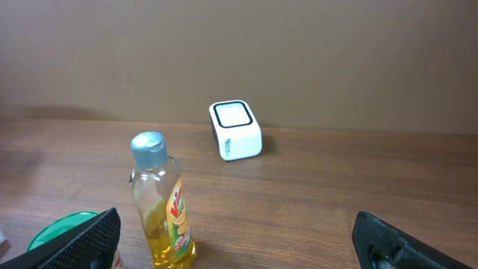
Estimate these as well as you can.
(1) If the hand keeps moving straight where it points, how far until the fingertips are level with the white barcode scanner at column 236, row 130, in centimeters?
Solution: Around 36.9 centimeters
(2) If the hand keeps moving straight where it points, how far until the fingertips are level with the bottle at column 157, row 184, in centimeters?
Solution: Around 11.4 centimeters
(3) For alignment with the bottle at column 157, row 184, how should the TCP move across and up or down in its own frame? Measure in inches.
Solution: Left 3.0 inches, down 2.6 inches
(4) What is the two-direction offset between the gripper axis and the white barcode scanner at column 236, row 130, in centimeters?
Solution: Left 0.3 centimeters, down 12.2 centimeters
